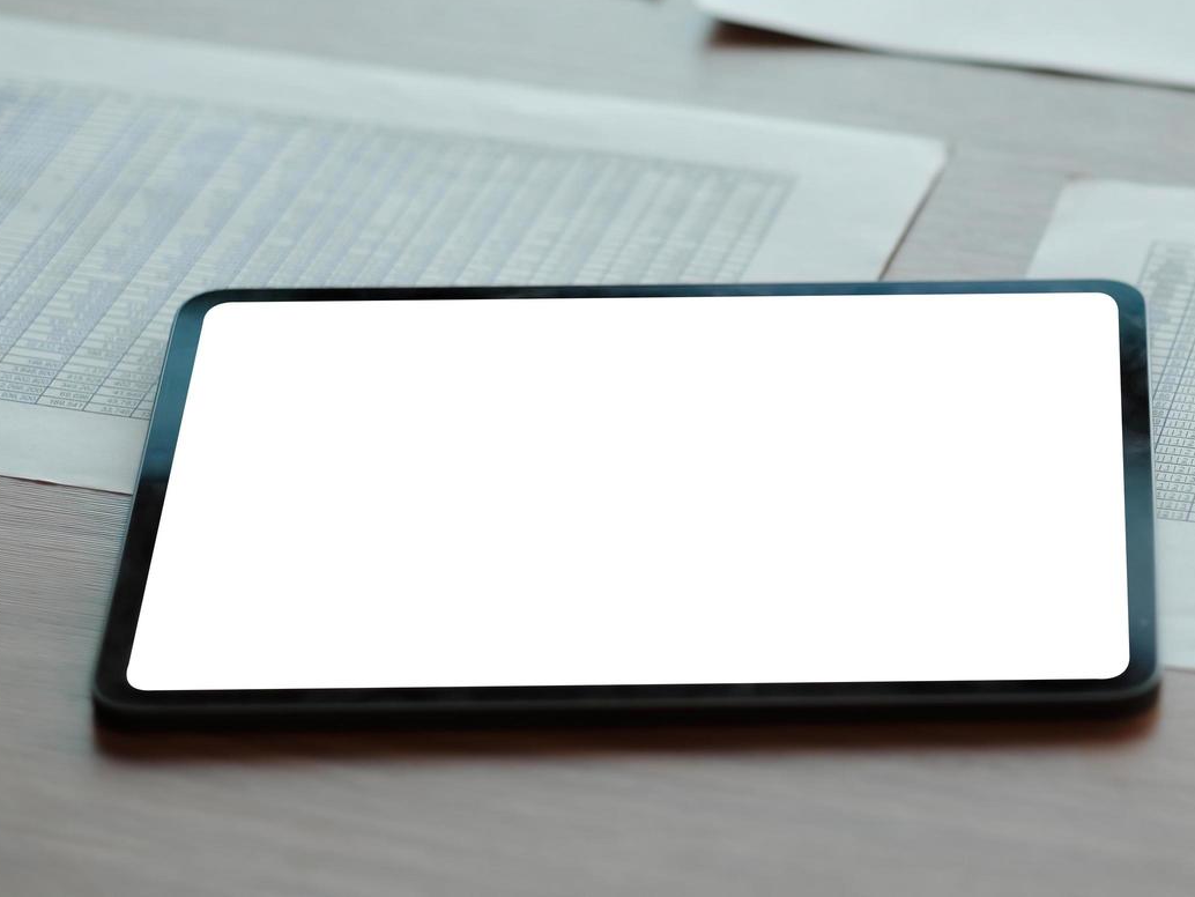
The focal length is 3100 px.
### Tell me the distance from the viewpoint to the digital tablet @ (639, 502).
Looks like 75.6cm.

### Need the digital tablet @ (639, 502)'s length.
Around 24.7cm, longest side.

